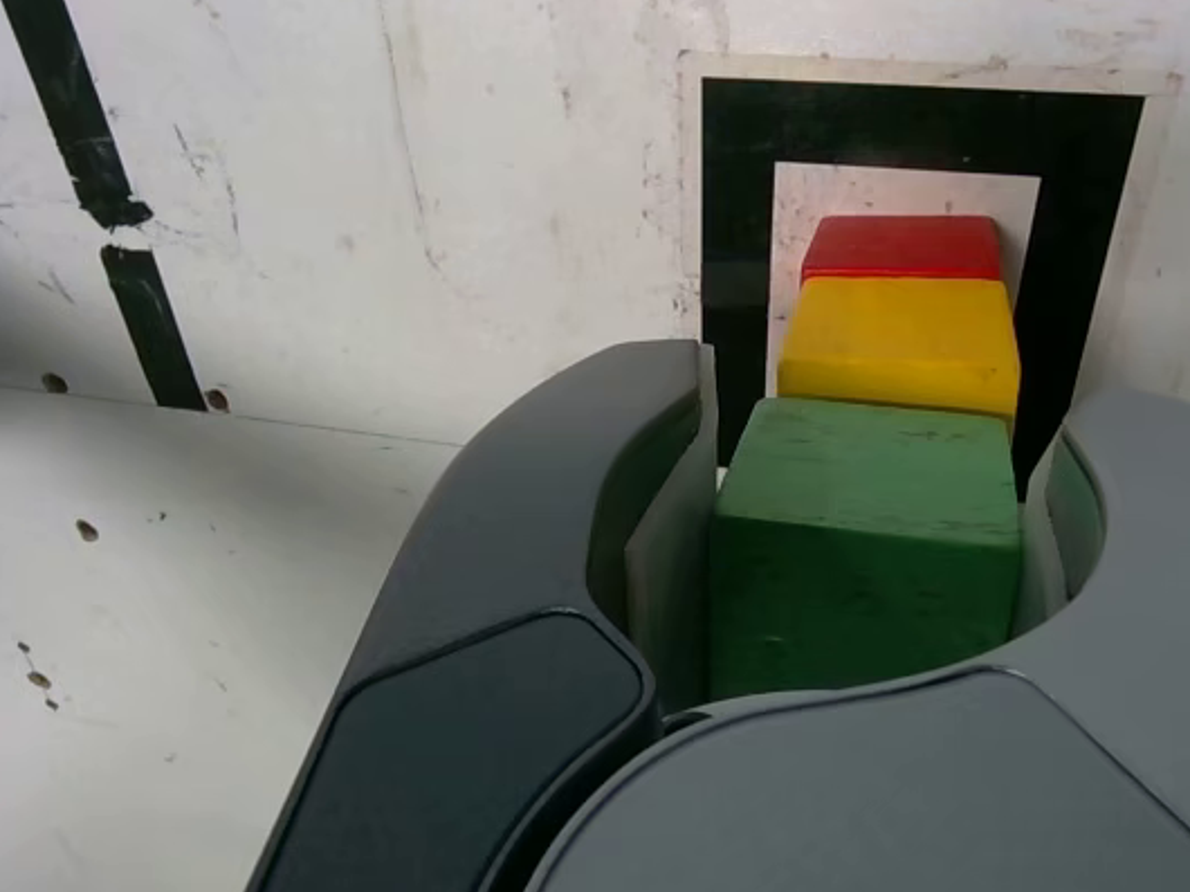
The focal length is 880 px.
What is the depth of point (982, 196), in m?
0.204
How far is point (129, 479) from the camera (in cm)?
32.0
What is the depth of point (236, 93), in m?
0.231
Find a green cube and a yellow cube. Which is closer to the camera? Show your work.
Green cube: at (865, 522), depth ≈ 11.1 cm
Yellow cube: at (914, 342), depth ≈ 15.2 cm
Depths: 11.1 < 15.2
Closer: green cube
